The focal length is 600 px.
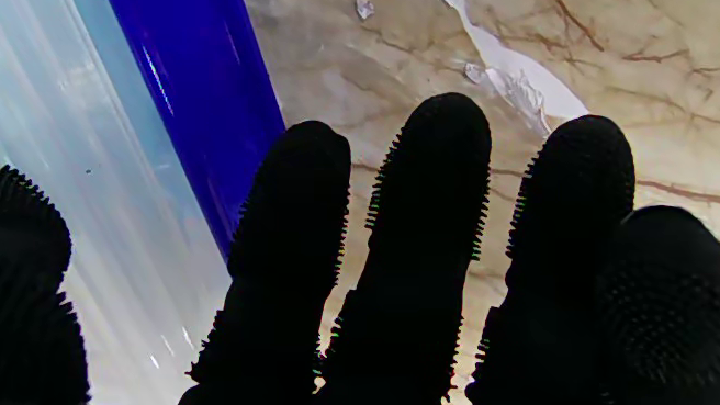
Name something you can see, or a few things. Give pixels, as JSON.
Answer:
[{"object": "blue strip", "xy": [162, 0]}]

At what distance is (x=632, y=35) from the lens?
0.124 m

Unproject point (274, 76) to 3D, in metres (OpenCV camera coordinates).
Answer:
(-0.023, -0.034, 0.163)

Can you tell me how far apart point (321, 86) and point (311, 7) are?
0.021m

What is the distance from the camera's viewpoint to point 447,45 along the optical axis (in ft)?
0.460

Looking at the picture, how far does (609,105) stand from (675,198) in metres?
0.027

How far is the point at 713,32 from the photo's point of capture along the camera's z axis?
118mm

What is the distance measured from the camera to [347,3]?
0.472ft

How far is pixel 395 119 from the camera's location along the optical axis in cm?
15.7

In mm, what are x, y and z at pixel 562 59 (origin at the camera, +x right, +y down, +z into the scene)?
(44, -31, 132)

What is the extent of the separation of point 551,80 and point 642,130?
0.022m

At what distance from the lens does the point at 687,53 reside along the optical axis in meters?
0.122

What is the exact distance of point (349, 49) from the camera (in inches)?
5.94

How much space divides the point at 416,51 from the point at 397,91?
0.040 ft

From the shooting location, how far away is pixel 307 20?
15.0 centimetres
